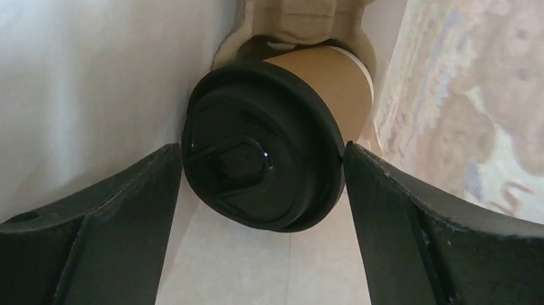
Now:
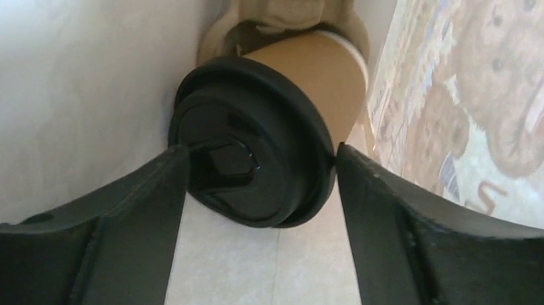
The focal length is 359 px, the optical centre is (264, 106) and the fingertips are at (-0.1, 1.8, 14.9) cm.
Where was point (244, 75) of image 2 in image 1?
[258, 75]
